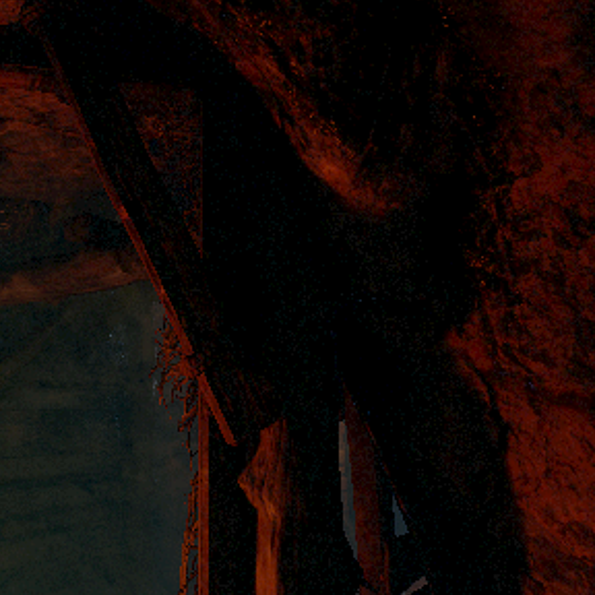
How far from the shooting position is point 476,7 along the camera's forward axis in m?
2.19

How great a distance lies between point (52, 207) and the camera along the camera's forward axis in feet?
18.1

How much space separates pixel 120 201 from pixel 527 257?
57.4 inches

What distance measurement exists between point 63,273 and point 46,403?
2767 millimetres

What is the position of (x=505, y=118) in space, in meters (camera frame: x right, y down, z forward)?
(0.73, -0.64, 2.31)

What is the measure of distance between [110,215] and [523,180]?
4.47m

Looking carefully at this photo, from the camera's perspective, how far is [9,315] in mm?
7096

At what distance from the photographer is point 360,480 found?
3.88m

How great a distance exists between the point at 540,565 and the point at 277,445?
0.95 metres

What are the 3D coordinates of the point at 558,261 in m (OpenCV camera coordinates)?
(0.86, -0.14, 2.26)

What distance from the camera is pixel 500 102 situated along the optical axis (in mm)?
2308

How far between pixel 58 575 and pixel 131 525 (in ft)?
2.96

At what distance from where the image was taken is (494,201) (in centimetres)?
242

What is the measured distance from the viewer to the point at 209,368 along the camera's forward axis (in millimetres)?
2319

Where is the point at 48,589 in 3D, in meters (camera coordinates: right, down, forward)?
(-2.70, 3.09, 7.36)

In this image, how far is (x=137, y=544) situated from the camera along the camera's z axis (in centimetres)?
789

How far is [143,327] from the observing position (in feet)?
27.4

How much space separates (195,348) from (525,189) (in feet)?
4.15

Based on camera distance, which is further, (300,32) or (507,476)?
(507,476)
